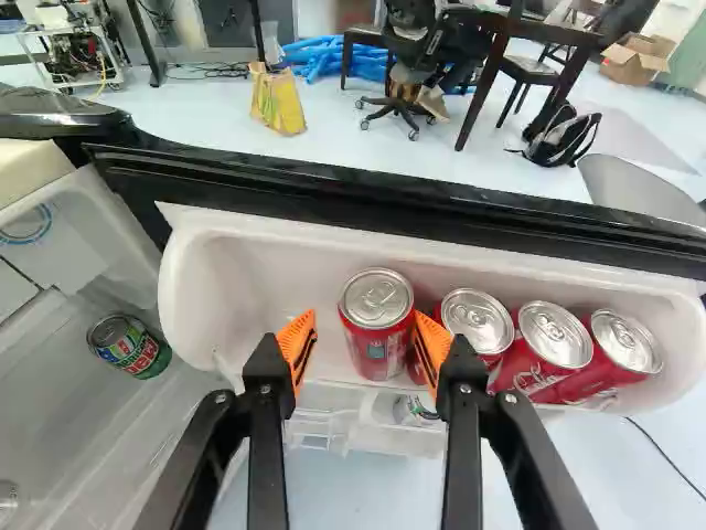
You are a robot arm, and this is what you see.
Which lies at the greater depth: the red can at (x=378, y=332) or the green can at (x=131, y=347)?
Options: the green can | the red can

the green can

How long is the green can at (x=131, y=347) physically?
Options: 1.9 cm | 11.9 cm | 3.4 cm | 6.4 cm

11.9 cm

